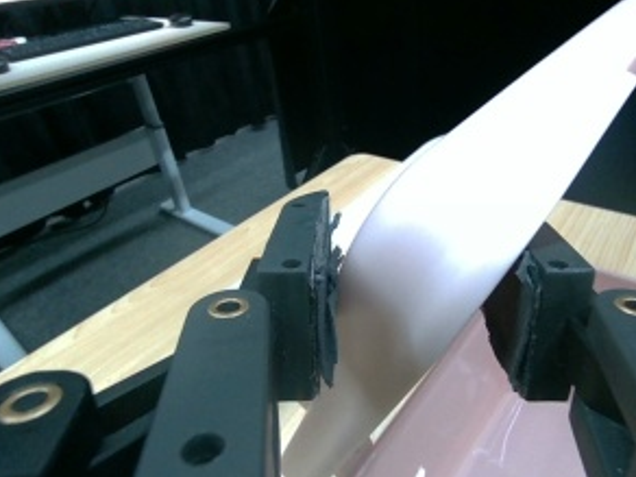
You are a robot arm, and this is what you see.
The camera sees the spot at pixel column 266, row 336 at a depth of 67 mm.
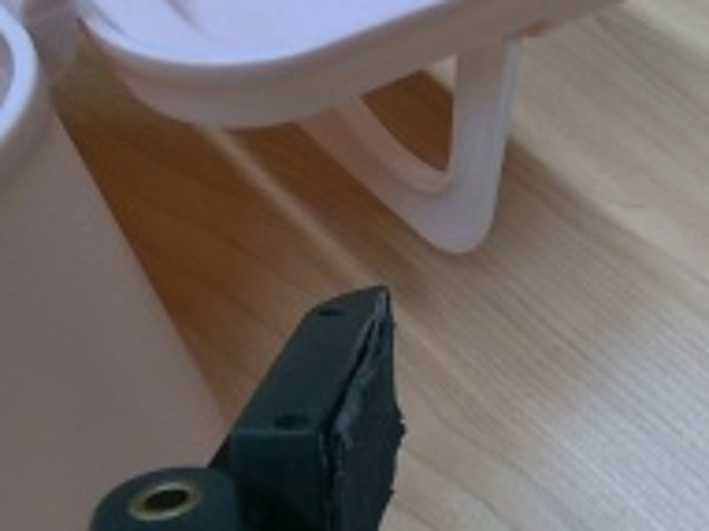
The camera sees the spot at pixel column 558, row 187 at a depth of 267 mm.
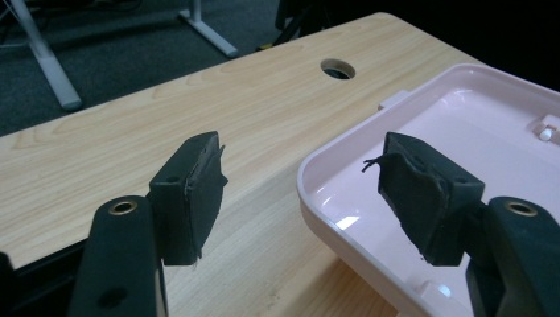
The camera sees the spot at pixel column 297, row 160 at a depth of 277 mm.
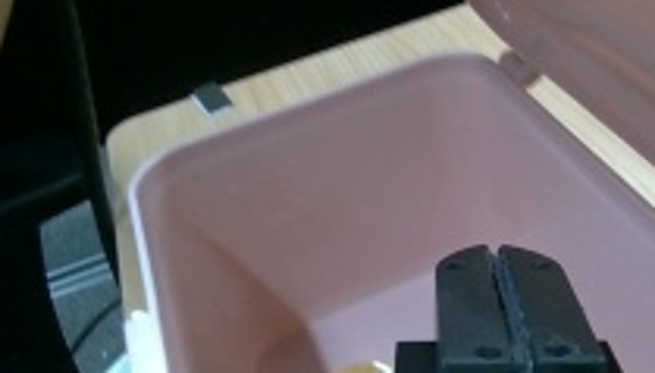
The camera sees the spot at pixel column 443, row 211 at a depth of 351 mm.
